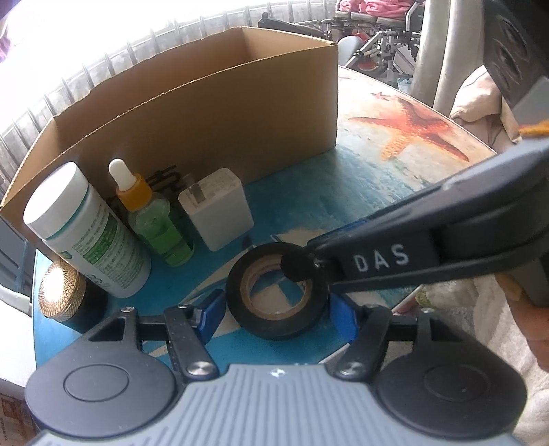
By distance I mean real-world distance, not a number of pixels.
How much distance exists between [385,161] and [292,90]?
11.5 cm

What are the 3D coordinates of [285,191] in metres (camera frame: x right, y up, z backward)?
(0.009, 0.031, -0.223)

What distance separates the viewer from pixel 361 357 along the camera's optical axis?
62mm

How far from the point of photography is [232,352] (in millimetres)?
144

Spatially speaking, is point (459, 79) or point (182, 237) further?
point (459, 79)

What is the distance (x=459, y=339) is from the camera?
6.3cm

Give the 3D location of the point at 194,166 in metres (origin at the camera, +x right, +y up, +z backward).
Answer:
(-0.063, 0.047, -0.191)

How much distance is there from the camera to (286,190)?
22.4 centimetres

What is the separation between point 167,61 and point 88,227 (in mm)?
277

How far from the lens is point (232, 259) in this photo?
0.188m

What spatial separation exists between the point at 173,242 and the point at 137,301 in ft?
0.190

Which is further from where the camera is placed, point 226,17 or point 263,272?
point 226,17

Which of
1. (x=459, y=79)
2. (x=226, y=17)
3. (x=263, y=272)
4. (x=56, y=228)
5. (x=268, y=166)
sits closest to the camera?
(x=56, y=228)

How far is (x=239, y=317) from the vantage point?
0.144 metres

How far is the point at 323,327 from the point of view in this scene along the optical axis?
14.6 cm

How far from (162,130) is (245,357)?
0.517 ft

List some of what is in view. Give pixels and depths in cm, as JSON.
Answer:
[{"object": "black tape roll", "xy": [278, 302], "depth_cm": 16.0}, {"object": "white charger", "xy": [218, 209], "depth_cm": 17.2}, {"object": "open cardboard box", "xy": [206, 120], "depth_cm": 16.7}, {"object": "gold-lidded jar", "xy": [62, 292], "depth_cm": 12.8}, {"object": "green dropper bottle", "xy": [154, 223], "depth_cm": 15.3}, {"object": "white bottle", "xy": [86, 233], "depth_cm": 12.0}]

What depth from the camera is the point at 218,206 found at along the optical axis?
0.170m
